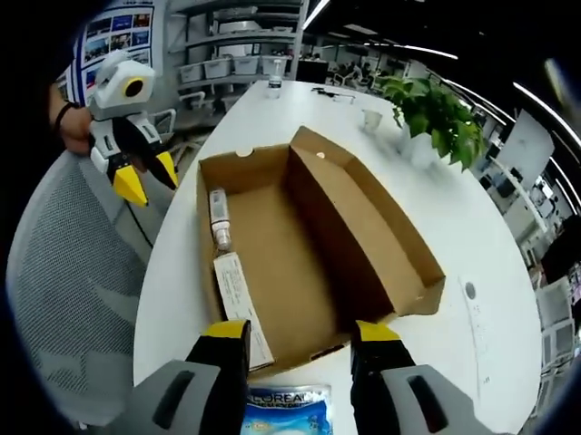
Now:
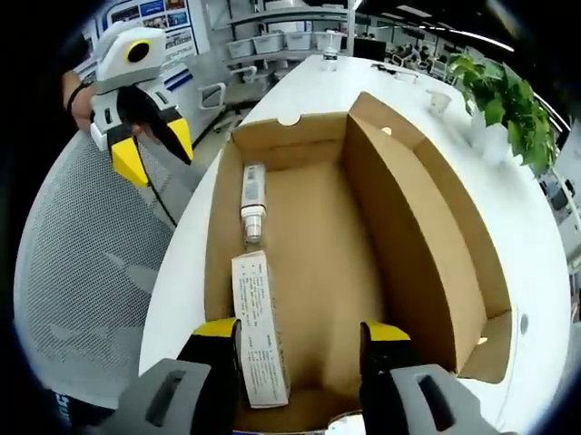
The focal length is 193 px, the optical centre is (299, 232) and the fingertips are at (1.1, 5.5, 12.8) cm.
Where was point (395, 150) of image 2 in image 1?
[327, 171]
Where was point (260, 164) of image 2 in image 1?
[221, 189]
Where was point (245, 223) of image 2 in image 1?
[216, 235]
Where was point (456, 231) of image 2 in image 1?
[383, 227]
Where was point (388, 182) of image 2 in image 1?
[322, 197]
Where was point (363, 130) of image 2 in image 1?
[301, 157]
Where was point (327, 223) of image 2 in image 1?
[279, 231]
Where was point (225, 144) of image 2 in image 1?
[194, 173]
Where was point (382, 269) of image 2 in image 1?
[327, 261]
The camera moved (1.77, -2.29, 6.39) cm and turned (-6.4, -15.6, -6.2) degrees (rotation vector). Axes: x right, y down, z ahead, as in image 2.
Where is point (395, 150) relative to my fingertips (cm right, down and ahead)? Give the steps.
In image 1: (327, 171)
Lens distortion: too large to triangulate
Estimated depth ≈ 20.2 cm
Right of the camera ≈ 11.9 cm
Down from the camera ≈ -10.1 cm
From the fingertips = (right, down, depth) − fingertips = (11.9, -10.1, 20.2) − (1.1, 5.5, 12.8) = (10.8, -15.6, 7.4) cm
Between the fingers? no
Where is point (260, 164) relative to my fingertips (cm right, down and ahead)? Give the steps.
In image 1: (221, 189)
Lens distortion: too large to triangulate
Estimated depth ≈ 25.0 cm
Right of the camera ≈ -5.3 cm
Down from the camera ≈ -9.4 cm
From the fingertips = (right, down, depth) − fingertips = (-5.3, -9.4, 25.0) − (1.1, 5.5, 12.8) = (-6.4, -14.9, 12.2) cm
Between the fingers? no
